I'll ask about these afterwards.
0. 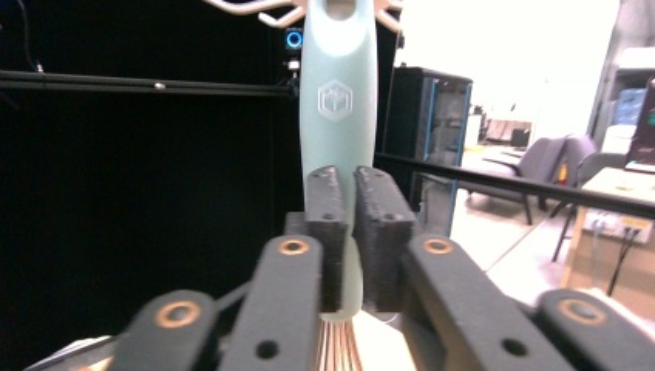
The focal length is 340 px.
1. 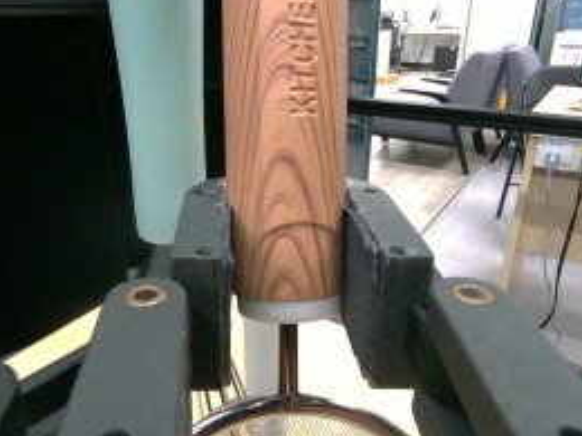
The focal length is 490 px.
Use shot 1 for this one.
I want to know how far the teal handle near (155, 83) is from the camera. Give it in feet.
0.4

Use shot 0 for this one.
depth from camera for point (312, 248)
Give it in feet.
0.2

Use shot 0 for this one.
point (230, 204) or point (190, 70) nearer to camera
point (190, 70)

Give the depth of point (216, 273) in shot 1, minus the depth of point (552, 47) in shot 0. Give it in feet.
-11.9

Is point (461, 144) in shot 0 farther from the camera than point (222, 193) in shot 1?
yes

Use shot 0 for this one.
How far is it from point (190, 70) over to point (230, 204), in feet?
1.6

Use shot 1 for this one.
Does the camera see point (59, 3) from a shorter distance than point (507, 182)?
yes

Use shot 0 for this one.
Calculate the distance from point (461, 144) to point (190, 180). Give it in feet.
4.8

